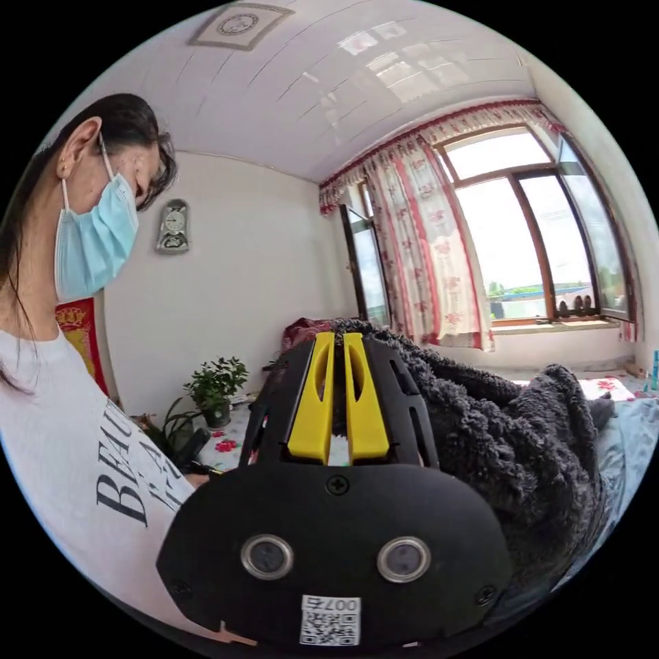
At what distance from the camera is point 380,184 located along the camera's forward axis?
2.008 meters

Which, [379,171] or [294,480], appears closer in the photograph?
[294,480]

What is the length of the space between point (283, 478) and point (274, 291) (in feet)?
7.135

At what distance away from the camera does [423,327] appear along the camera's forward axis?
201.3cm

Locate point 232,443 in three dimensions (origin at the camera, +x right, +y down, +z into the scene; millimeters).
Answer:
(-649, 734, 1112)

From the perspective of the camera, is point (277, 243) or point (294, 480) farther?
point (277, 243)

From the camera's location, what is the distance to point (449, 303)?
70.50 inches

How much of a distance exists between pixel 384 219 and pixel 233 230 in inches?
69.61

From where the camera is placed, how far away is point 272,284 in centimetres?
206.0

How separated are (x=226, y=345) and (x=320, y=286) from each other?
139.4 centimetres

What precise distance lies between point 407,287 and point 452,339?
29.70 inches

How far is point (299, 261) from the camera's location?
2.296 meters

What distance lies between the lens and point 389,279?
2.191 m

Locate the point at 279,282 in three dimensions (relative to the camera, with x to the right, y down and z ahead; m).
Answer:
(-0.552, -0.593, 2.111)

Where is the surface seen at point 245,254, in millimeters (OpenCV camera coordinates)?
(-869, -849, 1840)

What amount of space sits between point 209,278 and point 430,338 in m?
2.369

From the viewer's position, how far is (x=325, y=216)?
2.564 metres

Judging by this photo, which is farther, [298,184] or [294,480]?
[298,184]

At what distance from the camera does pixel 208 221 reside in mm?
1548

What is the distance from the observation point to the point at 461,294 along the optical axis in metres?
1.698

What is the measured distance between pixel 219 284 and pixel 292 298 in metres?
0.839

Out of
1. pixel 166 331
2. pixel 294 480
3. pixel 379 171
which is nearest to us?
pixel 294 480

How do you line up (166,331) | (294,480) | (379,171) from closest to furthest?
(294,480)
(166,331)
(379,171)
